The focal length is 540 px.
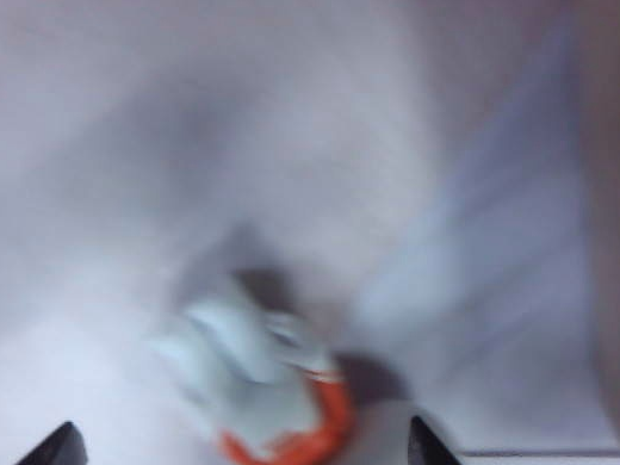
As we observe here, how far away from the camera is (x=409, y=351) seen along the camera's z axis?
14.6cm

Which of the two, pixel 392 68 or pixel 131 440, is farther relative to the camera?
pixel 131 440

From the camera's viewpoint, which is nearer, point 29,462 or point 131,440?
point 29,462

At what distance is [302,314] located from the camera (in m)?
0.139

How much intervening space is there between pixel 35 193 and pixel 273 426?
76 mm

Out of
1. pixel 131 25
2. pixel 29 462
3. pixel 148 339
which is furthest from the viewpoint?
pixel 148 339

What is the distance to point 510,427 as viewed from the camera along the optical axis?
15.8 cm

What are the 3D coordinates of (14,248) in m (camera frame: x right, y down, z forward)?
(-0.069, 0.004, 0.126)

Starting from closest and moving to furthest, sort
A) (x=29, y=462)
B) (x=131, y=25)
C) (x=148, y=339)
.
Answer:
1. (x=29, y=462)
2. (x=131, y=25)
3. (x=148, y=339)

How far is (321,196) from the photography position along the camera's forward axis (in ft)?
0.422

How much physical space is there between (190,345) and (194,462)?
49 mm

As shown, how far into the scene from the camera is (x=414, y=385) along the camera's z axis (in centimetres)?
15.0

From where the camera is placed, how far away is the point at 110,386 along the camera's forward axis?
0.462 ft

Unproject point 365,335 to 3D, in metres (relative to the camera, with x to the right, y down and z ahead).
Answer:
(0.014, 0.027, 0.143)

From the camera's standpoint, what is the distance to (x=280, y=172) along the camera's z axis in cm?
12.6

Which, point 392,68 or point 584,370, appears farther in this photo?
point 584,370

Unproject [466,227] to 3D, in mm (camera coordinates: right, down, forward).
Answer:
(39, -1, 135)

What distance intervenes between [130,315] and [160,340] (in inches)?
0.63

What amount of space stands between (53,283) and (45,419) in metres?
0.039

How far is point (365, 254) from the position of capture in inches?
5.31

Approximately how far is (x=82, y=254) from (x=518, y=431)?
0.128 metres

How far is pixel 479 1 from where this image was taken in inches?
4.59

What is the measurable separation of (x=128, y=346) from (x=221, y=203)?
0.045 metres
